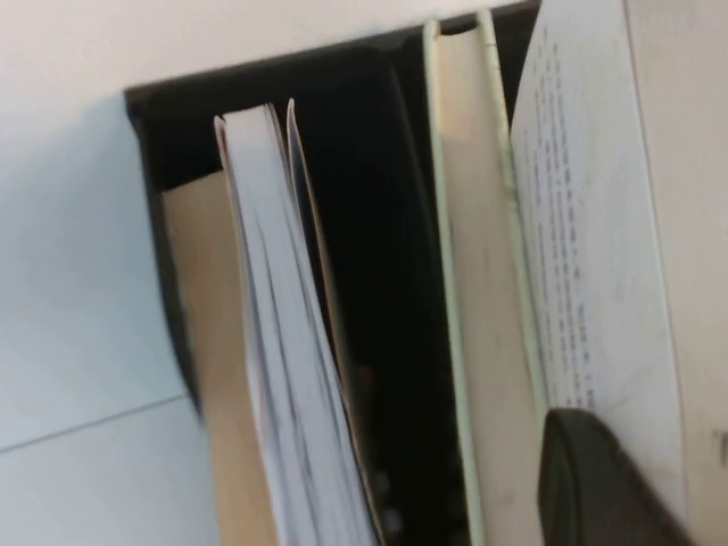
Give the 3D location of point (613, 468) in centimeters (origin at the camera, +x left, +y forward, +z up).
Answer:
(-3.2, 8.8, -2.4)

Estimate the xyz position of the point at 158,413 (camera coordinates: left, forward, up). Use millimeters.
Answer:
(130, 446, -85)

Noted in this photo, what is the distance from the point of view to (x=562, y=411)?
0.355 feet

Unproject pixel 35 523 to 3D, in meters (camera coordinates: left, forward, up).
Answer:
(0.197, 0.420, -0.147)

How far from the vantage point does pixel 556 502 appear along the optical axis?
0.330ft

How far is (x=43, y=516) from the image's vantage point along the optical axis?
42.3 cm

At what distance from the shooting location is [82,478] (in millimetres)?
431

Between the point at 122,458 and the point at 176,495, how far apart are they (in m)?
0.044

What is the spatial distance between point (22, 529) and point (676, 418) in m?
0.436

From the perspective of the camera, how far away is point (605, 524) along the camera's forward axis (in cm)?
7.6

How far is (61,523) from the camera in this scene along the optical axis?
0.420 meters

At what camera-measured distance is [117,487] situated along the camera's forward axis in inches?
16.80

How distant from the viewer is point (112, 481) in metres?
0.428

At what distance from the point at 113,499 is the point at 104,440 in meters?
0.037

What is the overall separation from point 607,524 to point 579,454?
0.67 inches

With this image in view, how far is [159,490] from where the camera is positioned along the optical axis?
42.2cm
